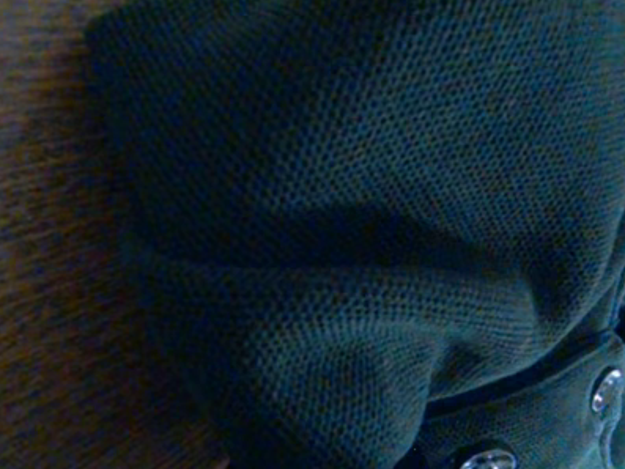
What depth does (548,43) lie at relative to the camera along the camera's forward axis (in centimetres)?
6.9

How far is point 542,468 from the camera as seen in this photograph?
10.6 cm

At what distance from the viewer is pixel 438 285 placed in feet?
0.222

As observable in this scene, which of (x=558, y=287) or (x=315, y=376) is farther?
(x=558, y=287)

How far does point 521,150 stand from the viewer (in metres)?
0.073

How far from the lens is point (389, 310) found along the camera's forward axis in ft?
0.206

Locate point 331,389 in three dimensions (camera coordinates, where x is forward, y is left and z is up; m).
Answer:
(0.061, -0.002, -0.019)

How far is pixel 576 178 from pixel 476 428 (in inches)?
1.96

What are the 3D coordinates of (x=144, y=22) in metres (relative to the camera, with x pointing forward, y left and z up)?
(0.063, 0.020, 0.025)

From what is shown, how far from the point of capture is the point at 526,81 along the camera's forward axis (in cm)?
6.9

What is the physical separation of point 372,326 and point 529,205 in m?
0.034

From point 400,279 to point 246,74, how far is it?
0.031 meters

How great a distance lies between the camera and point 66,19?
64 mm

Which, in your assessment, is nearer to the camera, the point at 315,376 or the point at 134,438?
the point at 315,376

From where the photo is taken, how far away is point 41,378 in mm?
69

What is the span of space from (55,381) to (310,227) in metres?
0.042

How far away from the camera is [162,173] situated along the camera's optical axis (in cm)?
6.1

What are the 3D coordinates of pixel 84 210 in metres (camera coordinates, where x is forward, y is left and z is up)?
(0.070, 0.030, 0.003)
